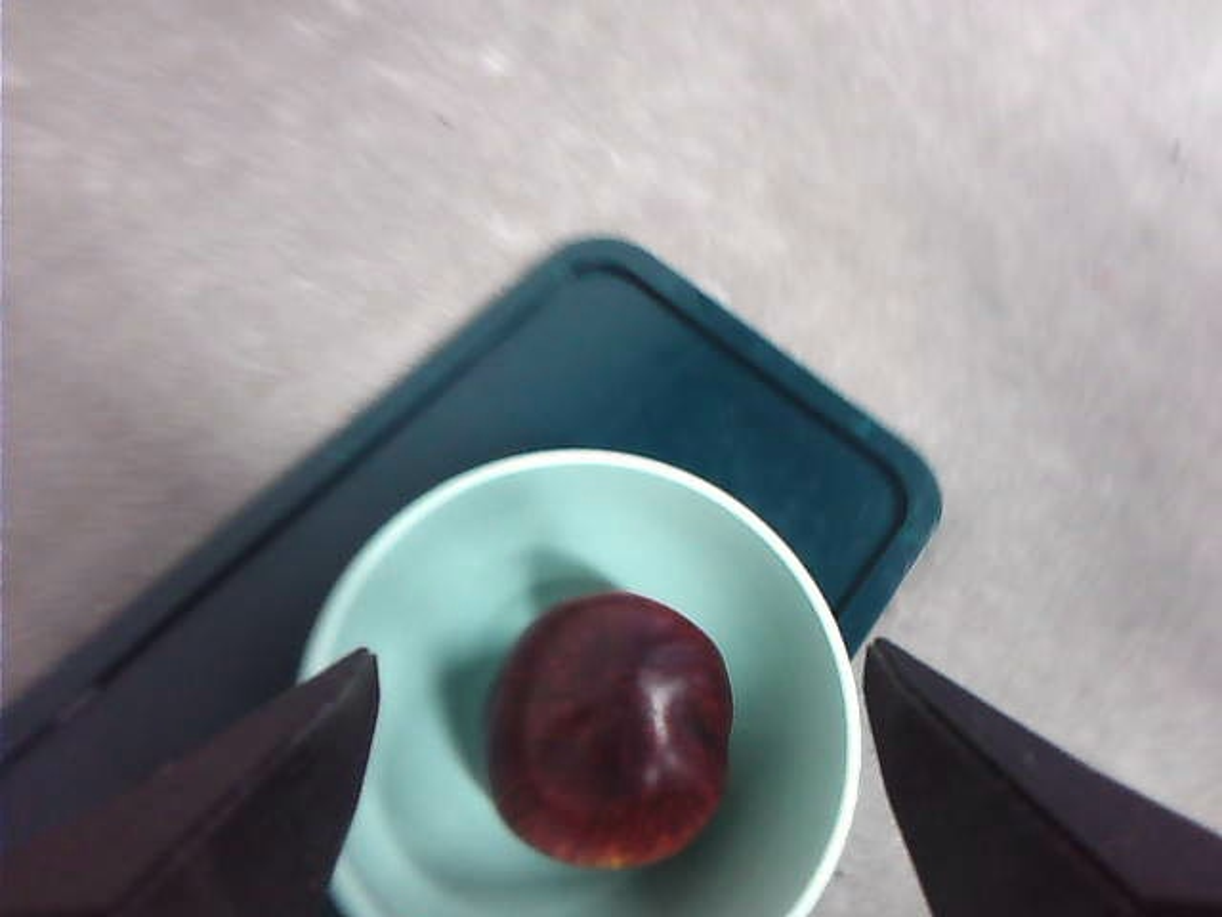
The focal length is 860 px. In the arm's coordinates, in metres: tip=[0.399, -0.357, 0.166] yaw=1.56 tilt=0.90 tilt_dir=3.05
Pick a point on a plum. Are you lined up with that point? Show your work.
Plum: at (611, 755)
Spot straight below the gripper: (596, 775)
Gap right in the image ≈ 0.003 m
Gap up in the image ≈ 0.003 m
Image right, in the arm's axes = (cos(yaw), sin(yaw)) = (cos(1.56), sin(1.56)) = (0.011, 1.000)
Image up, in the arm's axes = (-sin(yaw), cos(yaw)) = (-1.000, 0.011)
Move = gap right × image right + gap up × image up = 0.003 × (0.011, 1.000) + 0.003 × (-1.000, 0.011) = (-0.003, 0.003) m
Target = tip + move = (0.399, -0.357) + (-0.003, 0.003) = (0.396, -0.354) m
Distance to move = √((-0.003)² + 0.003²) = 0.004 m
Lined up (within 0.02 m)? 0.004 < 0.02, so yes
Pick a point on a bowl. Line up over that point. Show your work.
Bowl: at (766, 631)
Spot straight below the gripper: (596, 775)
Gap right in the image ≈ 0.044 m
Gap up in the image ≈ 0.038 m
Image right, in the arm's axes = (cos(yaw), sin(yaw)) = (cos(1.56), sin(1.56)) = (0.011, 1.000)
Image up, in the arm's axes = (-sin(yaw), cos(yaw)) = (-1.000, 0.011)
Move = gap right × image right + gap up × image up = 0.044 × (0.011, 1.000) + 0.038 × (-1.000, 0.011) = (-0.038, 0.044) m
Target = tip + move = (0.399, -0.357) + (-0.038, 0.044) = (0.361, -0.313) m
Distance to move = √((-0.038)² + 0.044²) = 0.058 m
Already lined up (within 0.02 m)? 0.058 ≥ 0.02, so no
